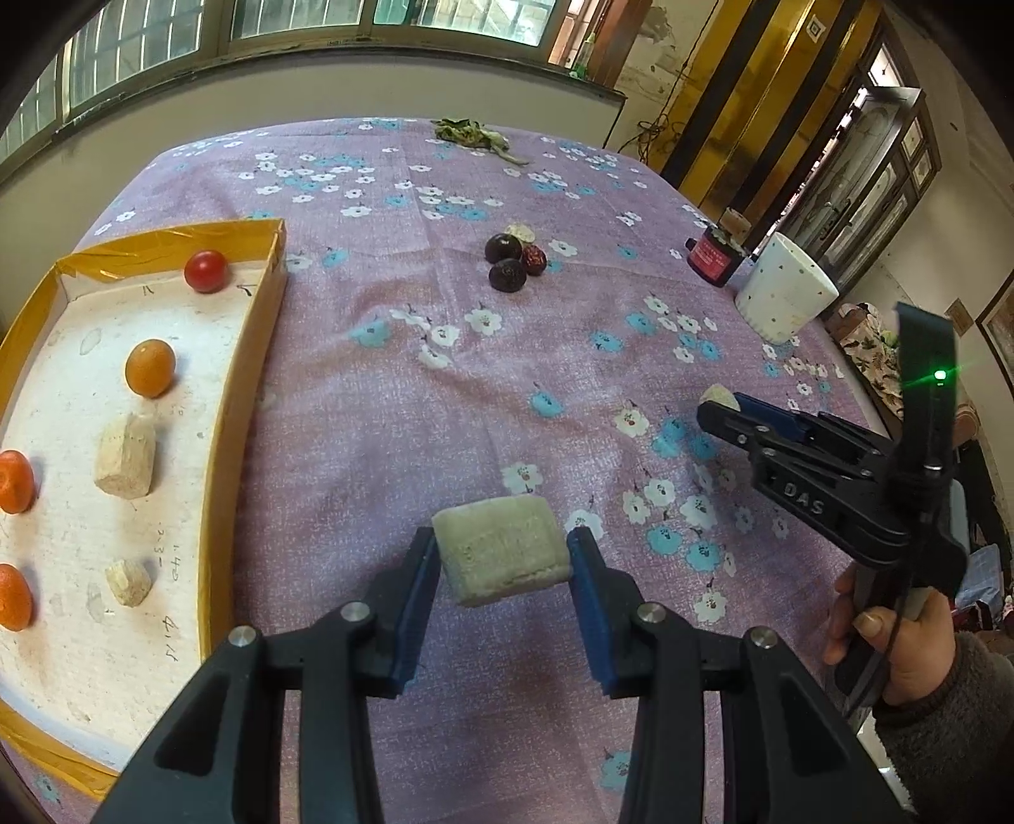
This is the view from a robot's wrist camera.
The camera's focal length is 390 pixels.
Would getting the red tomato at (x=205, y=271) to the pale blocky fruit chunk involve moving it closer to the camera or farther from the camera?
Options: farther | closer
closer
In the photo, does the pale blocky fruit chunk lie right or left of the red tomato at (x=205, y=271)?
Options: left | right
right
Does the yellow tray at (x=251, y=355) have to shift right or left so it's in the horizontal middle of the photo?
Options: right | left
right
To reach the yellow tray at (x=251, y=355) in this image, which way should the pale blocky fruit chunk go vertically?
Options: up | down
up
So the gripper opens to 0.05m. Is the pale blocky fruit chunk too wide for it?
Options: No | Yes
No
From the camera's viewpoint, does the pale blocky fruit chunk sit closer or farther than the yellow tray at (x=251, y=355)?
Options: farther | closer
closer
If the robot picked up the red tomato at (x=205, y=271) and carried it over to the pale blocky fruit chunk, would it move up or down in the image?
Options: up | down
down
